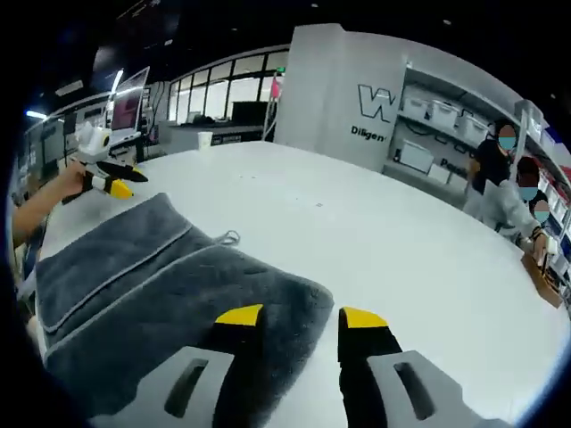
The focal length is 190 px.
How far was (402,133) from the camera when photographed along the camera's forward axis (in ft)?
6.325

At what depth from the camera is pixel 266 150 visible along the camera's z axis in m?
0.866

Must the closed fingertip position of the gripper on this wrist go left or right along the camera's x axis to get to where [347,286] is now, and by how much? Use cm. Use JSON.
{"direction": "right", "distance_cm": 5.3}

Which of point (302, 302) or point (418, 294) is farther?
point (418, 294)

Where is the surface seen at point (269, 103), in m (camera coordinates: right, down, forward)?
(-0.372, -1.686, 2.298)

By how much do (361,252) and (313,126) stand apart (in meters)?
2.539

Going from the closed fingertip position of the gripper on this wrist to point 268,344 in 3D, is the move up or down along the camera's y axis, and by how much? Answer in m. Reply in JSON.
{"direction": "down", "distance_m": 0.049}

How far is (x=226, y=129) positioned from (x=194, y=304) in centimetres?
237.8

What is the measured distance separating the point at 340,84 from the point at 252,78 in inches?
88.29

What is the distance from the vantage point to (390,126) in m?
1.984

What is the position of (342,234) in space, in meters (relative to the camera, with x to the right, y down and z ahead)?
(0.081, 0.021, 0.323)

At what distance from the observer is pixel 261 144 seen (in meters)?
1.037

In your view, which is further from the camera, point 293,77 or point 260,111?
point 260,111

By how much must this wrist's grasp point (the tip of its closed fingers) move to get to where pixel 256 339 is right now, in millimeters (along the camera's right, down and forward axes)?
(-29, -3, -56)

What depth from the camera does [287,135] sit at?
8.464 feet

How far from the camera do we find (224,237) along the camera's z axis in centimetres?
26.0

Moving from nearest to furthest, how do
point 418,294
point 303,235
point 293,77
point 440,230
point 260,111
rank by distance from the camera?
point 418,294
point 303,235
point 440,230
point 293,77
point 260,111

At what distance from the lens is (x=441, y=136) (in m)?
1.662

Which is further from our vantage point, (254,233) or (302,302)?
(254,233)

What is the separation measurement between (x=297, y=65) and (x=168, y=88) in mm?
5306

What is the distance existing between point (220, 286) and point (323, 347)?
0.123 m

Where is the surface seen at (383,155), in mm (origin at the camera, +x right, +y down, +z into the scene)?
(1143, -870, 2182)

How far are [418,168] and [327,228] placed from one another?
6.552 ft

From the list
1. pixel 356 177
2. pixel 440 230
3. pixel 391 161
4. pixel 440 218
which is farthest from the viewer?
pixel 391 161

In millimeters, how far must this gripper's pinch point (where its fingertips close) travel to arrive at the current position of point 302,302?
50

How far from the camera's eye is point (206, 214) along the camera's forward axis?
1.020 feet

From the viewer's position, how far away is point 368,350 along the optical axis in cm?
6.1
